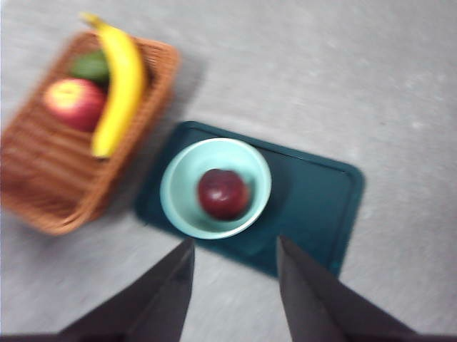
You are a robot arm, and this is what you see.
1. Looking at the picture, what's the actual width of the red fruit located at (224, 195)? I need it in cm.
5.9cm
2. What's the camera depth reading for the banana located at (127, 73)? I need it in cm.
44.1cm
